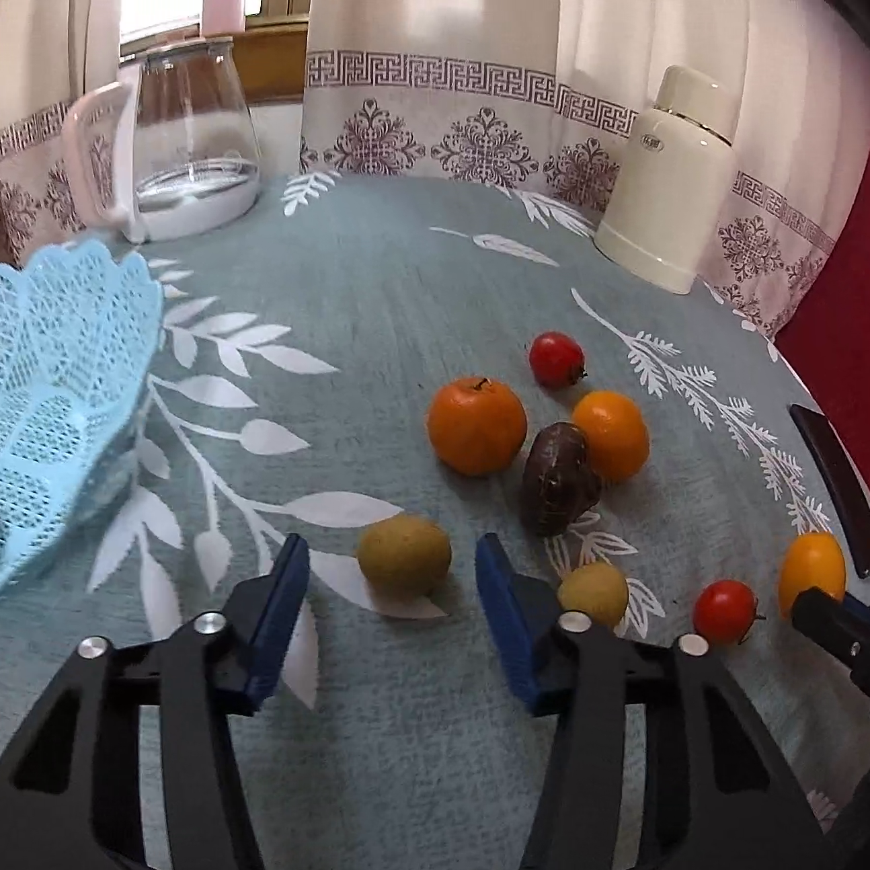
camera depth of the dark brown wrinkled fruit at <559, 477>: 0.126 metres
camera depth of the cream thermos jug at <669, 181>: 0.266 metres
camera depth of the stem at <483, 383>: 0.154 metres
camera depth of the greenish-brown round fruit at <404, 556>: 0.119 metres
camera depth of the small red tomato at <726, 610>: 0.108 metres
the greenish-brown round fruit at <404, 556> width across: 0.029 metres
